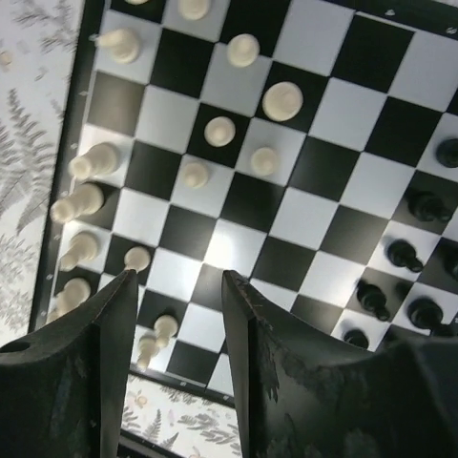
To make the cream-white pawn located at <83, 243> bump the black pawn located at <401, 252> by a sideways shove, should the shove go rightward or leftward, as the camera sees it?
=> Rightward.
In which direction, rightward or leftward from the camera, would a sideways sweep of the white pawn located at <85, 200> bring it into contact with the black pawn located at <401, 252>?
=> Rightward.
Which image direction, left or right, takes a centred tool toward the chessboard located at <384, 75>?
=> Right.
